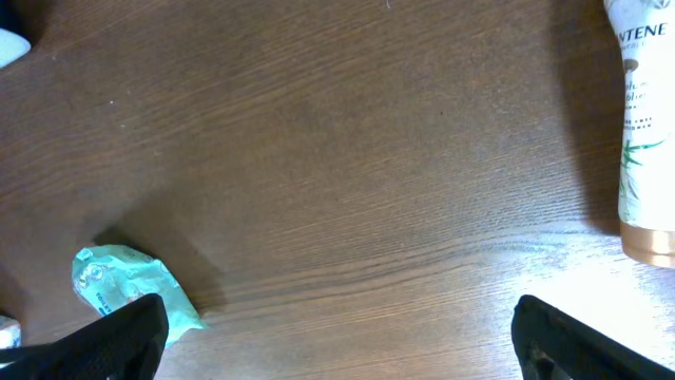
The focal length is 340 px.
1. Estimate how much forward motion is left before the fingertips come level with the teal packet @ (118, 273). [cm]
15.7 centimetres
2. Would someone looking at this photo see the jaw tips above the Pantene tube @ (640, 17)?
No
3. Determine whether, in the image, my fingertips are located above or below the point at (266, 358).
Above
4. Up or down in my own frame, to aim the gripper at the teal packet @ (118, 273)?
Down
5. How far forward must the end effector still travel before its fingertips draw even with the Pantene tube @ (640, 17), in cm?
14.0 centimetres
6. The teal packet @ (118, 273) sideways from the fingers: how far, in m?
Left: 0.183 metres
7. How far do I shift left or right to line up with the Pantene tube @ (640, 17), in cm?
Right: 16.9 centimetres
